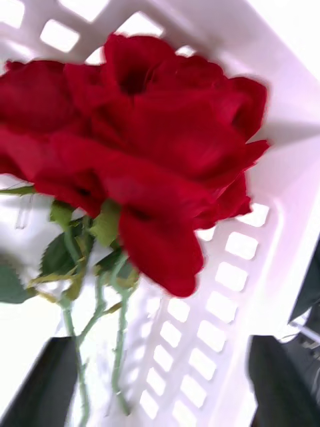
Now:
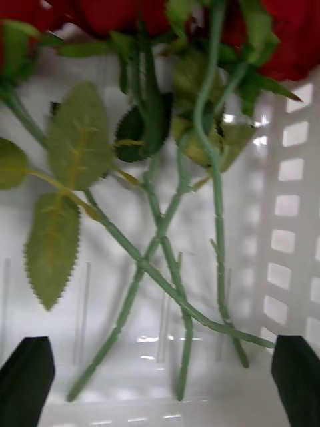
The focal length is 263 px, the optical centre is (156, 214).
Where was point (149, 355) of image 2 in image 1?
out of view
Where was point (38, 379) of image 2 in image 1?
on the gripper
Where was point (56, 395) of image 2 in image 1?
out of view
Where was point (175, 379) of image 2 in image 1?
out of view
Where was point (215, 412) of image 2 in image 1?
out of view
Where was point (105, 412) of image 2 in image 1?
out of view
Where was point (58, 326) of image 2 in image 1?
out of view
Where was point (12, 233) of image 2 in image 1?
out of view
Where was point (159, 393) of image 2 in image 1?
out of view
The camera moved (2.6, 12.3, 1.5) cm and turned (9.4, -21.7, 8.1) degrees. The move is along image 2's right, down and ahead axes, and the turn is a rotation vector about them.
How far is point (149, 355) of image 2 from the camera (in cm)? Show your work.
Same point in image 1: out of view, so can't triangulate
Estimated depth ≈ 18.9 cm
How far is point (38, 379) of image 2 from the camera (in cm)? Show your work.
Same point in image 1: it moves with the camera, so can't triangulate
Estimated depth ≈ 8.8 cm
